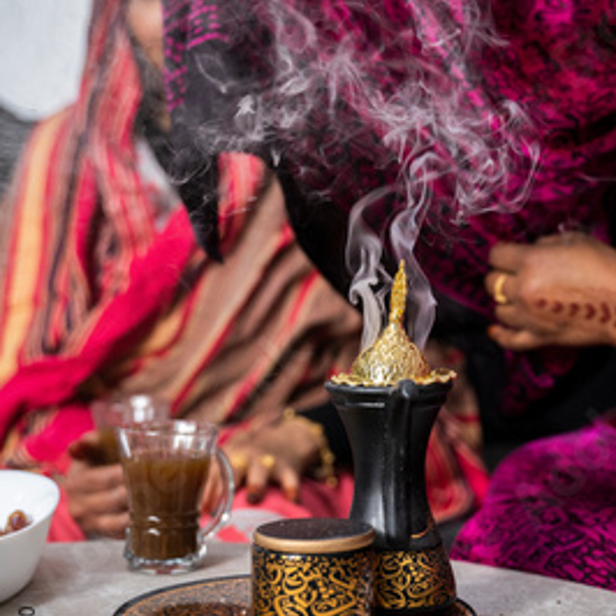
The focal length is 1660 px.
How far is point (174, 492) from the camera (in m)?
1.012
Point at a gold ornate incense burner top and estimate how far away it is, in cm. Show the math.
Location: (394, 350)
Edges: (383, 385), (404, 265)
Size in pixels = √((404 - 383)² + (385 - 265)²) = 122 px
Actual size ≈ 6.5 cm
Distance = focal length × actual size / size in pixels = 1660 × 6.5 / 122 = 88.4 cm
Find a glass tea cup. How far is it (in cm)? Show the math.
Location: (170, 492)
Edges: (165, 573), (174, 422)
Size in pixels = √((174 - 165)² + (573 - 422)²) = 151 px
Actual size ≈ 9.3 cm
Distance = focal length × actual size / size in pixels = 1660 × 9.3 / 151 = 102.2 cm
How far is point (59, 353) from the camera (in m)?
1.487
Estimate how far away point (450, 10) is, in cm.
129.7
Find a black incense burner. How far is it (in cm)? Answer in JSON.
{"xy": [397, 494], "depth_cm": 87.2}
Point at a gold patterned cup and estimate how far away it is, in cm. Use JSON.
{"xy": [313, 587], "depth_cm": 81.1}
